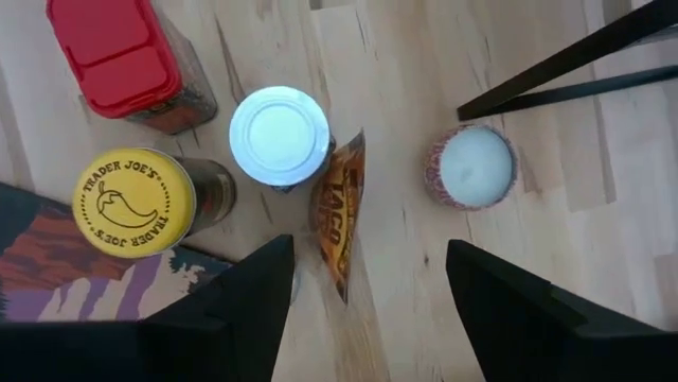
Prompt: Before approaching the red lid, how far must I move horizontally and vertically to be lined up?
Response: left 12.5 cm; up 7.1 cm

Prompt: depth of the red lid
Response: about 16.8 cm

